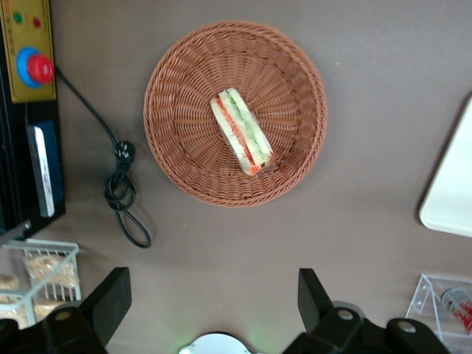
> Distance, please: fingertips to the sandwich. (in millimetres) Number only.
289
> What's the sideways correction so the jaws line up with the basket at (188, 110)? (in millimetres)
72 left
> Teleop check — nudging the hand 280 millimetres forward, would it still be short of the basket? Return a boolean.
True
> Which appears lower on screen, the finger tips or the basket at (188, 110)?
The finger tips
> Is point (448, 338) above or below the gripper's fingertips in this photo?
Below
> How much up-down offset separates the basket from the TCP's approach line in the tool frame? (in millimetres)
116 up
